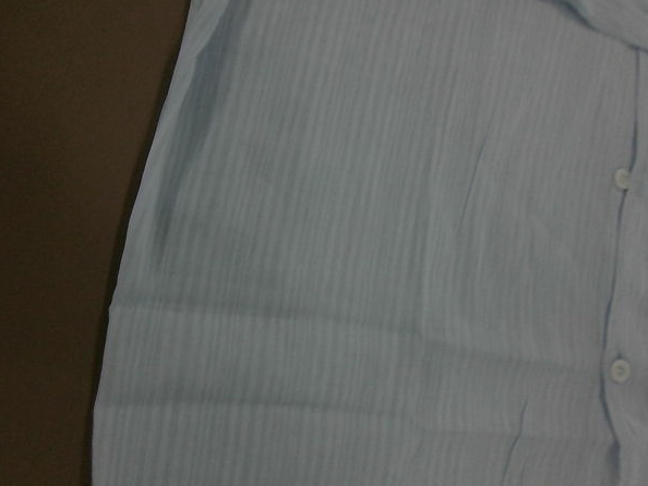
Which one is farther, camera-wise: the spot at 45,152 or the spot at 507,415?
the spot at 507,415
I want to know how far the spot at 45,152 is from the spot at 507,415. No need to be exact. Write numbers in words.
twenty-six centimetres
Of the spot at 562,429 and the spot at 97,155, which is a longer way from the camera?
the spot at 562,429
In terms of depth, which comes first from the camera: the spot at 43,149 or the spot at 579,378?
the spot at 43,149
